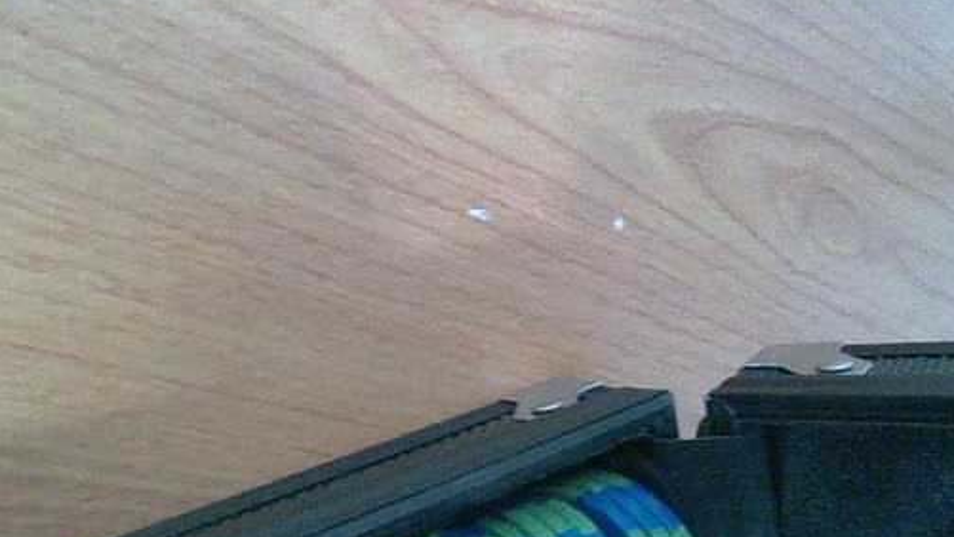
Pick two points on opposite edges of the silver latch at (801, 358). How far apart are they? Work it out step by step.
Real size ≈ 1.9 cm
Edges: (751, 358), (861, 358)
Size in the image = 861 - 751 = 110 px
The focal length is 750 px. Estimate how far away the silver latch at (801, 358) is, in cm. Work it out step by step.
Distance = focal length * real size / size in the image = 750 * 1.9 / 110 = 13.0 cm
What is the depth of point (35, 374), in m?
0.108
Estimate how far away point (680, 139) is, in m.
0.171
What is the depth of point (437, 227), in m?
0.140
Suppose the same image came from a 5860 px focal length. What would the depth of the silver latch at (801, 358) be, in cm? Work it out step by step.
Distance = focal length * real size / size in the image = 5860 * 1.9 / 110 = 101.2 cm
